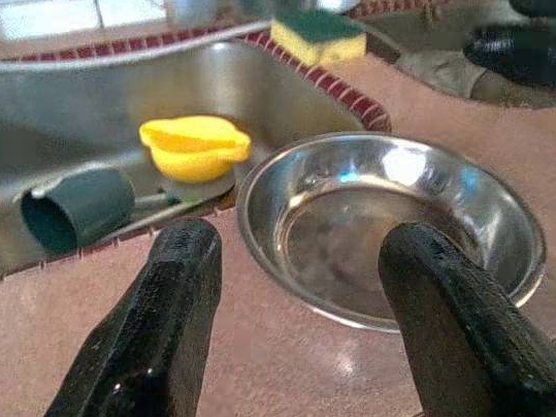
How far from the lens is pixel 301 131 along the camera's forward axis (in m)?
0.47

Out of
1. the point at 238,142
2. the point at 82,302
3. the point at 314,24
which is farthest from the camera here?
the point at 238,142

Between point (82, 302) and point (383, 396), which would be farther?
point (82, 302)

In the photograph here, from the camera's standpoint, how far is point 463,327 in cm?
6.8

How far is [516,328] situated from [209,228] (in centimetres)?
6.9

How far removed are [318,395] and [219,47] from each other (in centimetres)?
45.9

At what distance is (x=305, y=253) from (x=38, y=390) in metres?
0.14

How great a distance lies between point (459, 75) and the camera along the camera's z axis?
654 millimetres

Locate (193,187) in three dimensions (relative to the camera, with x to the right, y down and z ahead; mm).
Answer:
(-105, -26, 512)

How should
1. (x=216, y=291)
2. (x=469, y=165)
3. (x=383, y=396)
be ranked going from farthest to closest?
1. (x=469, y=165)
2. (x=383, y=396)
3. (x=216, y=291)

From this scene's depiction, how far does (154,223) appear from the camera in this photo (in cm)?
49.2

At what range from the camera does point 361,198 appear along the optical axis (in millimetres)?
266

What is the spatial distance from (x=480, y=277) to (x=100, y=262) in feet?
0.66

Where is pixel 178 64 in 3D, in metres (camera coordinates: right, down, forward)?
(-0.124, -0.181, 0.518)

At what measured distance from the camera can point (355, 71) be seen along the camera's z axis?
425mm

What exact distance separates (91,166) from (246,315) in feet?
1.38

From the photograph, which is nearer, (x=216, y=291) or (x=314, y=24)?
(x=216, y=291)

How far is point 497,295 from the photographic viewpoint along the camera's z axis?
0.07m

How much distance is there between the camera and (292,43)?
45.2 centimetres

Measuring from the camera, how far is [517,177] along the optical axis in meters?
0.29

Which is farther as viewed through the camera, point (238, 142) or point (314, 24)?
point (238, 142)

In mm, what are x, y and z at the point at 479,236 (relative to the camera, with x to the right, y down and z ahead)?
(112, 16, 231)
